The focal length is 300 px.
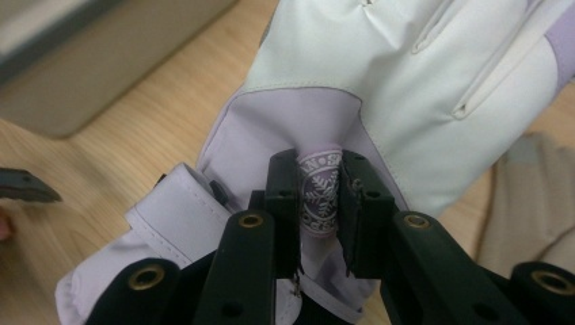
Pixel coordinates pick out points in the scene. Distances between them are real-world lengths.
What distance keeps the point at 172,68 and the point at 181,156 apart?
3.75 inches

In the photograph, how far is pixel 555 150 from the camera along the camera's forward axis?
0.23 metres

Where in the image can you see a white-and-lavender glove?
(406, 61)

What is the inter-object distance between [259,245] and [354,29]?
7.1 centimetres

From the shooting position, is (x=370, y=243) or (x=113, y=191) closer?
(x=370, y=243)

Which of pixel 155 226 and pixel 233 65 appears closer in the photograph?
pixel 155 226

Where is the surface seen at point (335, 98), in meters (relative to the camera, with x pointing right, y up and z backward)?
(0.016, 0.021, -0.097)

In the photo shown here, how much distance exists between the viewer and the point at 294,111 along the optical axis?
9.9 centimetres

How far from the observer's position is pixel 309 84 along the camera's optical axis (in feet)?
0.32

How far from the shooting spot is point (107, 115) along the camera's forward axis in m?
0.27

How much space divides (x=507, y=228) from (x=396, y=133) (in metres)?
0.16

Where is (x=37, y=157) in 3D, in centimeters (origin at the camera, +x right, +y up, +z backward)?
(-21.4, 0.5, -25.1)

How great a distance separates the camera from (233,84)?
27.4cm

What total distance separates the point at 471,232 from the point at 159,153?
0.829ft

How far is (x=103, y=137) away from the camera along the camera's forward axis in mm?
258

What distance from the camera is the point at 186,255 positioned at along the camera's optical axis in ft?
0.31

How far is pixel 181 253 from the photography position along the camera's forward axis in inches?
3.74

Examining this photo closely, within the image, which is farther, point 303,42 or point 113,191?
point 113,191
